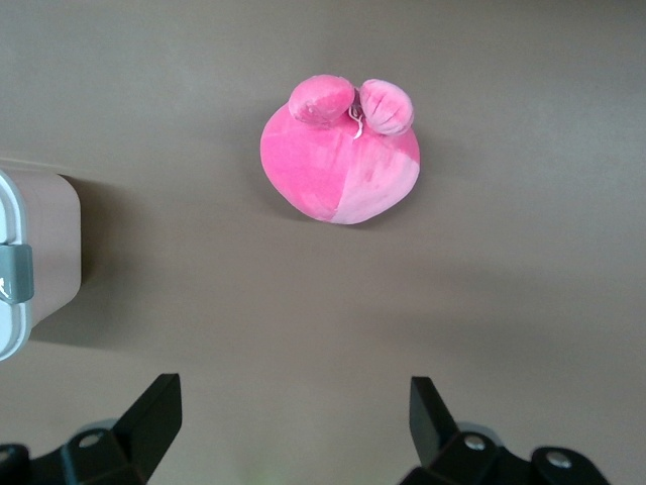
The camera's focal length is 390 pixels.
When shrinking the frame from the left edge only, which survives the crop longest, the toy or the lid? the toy
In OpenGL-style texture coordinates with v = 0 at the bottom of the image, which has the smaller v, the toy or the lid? the lid
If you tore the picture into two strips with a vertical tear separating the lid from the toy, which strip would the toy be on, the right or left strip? right
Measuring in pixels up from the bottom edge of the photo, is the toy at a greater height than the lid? yes
